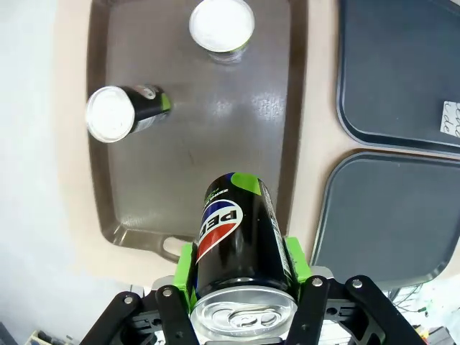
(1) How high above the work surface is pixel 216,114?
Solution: 0.0 centimetres.
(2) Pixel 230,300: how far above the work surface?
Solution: 25.7 centimetres.
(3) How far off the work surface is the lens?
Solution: 34.0 centimetres.
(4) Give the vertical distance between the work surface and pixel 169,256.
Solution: 2.4 centimetres.
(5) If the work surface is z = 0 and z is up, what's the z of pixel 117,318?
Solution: 27.0 centimetres.
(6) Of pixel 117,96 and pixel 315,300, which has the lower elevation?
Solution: Pixel 117,96.
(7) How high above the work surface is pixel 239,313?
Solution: 25.6 centimetres.
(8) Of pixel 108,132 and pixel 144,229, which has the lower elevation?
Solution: Pixel 144,229.
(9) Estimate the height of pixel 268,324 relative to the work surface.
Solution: 25.5 centimetres.
